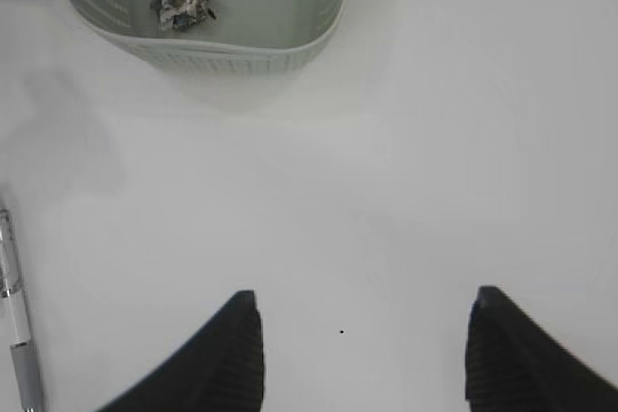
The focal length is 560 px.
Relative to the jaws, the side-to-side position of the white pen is 21 cm to the left.
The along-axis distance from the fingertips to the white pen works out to 18 cm.
